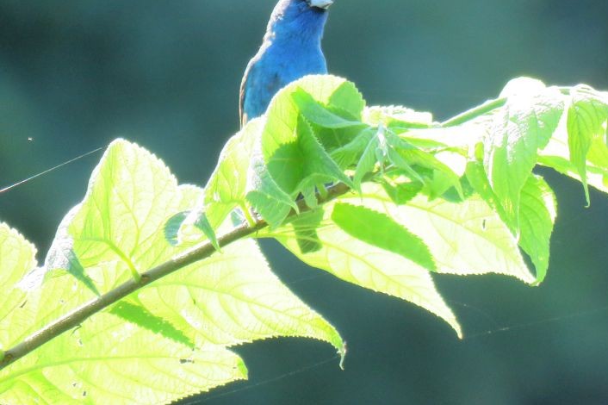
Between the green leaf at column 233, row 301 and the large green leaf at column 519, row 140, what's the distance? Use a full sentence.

The green leaf at column 233, row 301 and the large green leaf at column 519, row 140 are 0.199 m apart.

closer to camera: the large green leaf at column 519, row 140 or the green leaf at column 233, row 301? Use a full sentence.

Comparing how far the large green leaf at column 519, row 140 and the green leaf at column 233, row 301 are from the camera, the nearer is the large green leaf.

